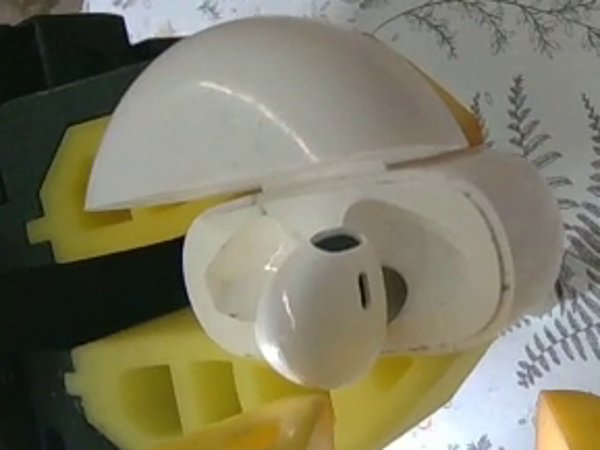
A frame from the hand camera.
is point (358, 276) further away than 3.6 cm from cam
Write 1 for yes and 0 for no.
1
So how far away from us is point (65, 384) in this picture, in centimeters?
13.2 cm.
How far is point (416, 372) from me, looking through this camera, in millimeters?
106 mm.
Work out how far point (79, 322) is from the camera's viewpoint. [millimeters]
143 mm.
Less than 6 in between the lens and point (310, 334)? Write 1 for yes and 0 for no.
1
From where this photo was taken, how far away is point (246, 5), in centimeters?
41.6 cm.
